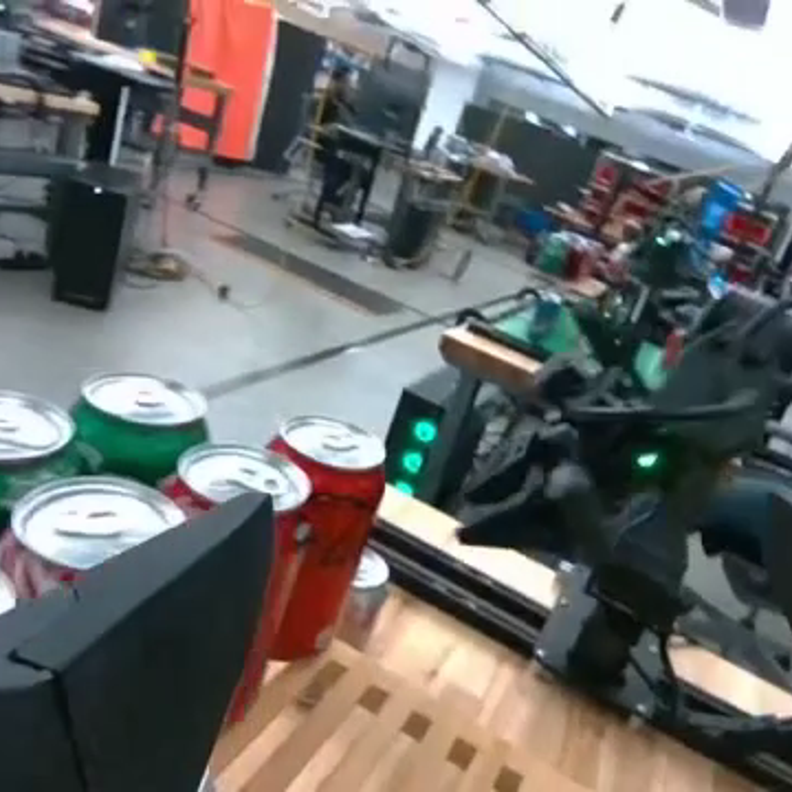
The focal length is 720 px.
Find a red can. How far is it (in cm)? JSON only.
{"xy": [339, 452], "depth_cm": 35.2}
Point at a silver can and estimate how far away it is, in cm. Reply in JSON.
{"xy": [86, 518], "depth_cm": 24.3}
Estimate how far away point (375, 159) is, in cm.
535.7
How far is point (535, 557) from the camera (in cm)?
96.8
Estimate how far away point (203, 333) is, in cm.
338.0
